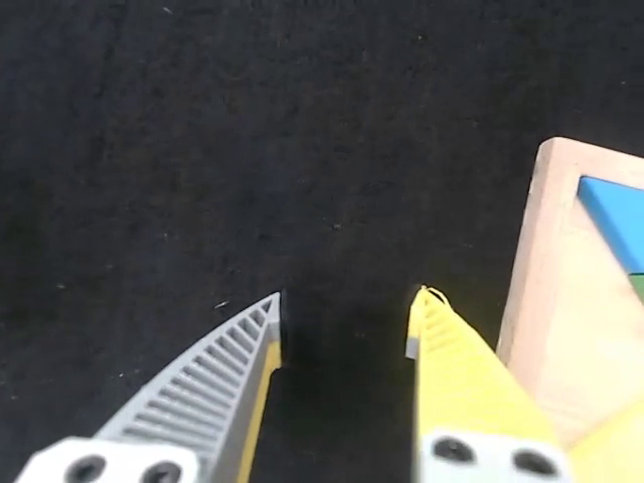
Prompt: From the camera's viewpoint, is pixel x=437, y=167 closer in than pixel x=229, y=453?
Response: No

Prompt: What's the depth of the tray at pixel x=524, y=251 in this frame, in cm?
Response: 14.2

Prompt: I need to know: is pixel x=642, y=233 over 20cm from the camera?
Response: No

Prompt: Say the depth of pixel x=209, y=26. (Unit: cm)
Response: 14.3

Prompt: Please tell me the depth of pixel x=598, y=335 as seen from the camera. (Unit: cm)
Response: 14.3

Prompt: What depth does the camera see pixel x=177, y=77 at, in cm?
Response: 14.1

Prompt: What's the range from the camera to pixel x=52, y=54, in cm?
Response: 13.9

